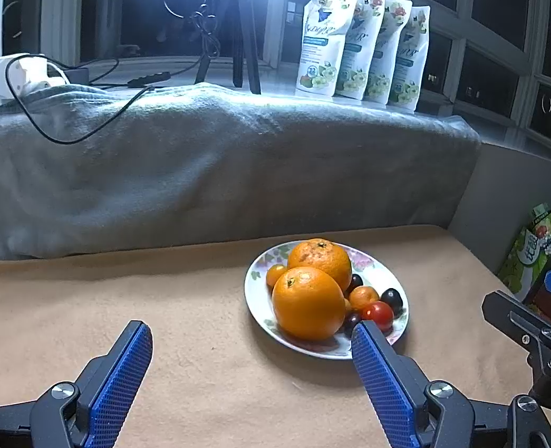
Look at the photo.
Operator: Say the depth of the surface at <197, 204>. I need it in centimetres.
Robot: 34.9 centimetres
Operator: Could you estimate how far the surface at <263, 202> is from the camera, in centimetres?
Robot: 38.6 centimetres
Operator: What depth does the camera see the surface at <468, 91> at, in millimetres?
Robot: 1318 millimetres
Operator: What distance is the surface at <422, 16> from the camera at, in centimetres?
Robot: 49.3 centimetres
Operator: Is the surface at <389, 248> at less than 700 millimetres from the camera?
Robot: yes
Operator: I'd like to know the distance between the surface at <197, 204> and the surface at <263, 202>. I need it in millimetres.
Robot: 81 millimetres
